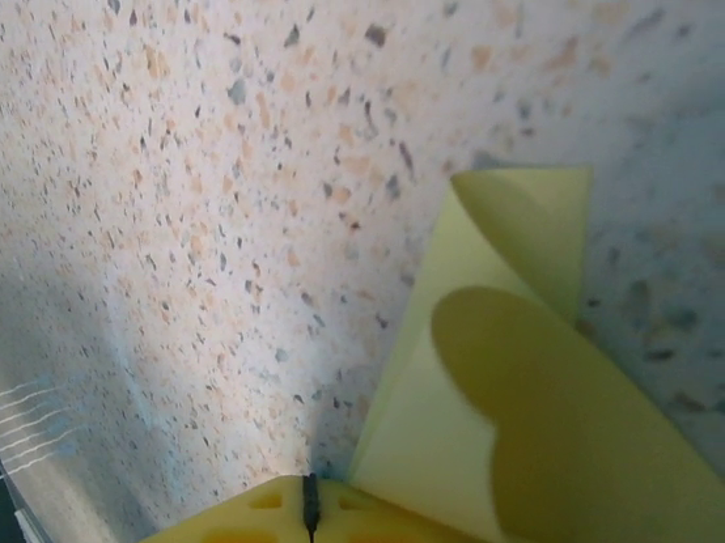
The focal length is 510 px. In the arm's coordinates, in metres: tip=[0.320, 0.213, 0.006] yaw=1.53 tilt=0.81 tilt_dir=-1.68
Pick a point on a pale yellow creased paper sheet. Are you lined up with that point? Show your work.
Pale yellow creased paper sheet: pixel (508, 433)
Spot straight below the gripper: (323, 496)
Gap right in the picture ≈ 0.033 m
Gap up in the picture ≈ 0.032 m
Picture right, in the arm's axes = (cos(yaw), sin(yaw)) = (cos(1.53), sin(1.53)) = (0.041, 0.999)
Picture up, in the arm's axes = (-sin(yaw), cos(yaw)) = (-0.999, 0.041)
Move = gap right · picture right + gap up · picture up = 0.033 · (0.041, 0.999) + 0.032 · (-0.999, 0.041) = (-0.031, 0.034) m
Goal = tip + move = (0.320, 0.213) + (-0.031, 0.034) = (0.289, 0.247) m
Distance to move = √((-0.031)² + 0.034²) = 0.046 m
Lined up (within 0.02 m)? 0.046 ≥ 0.02, so no
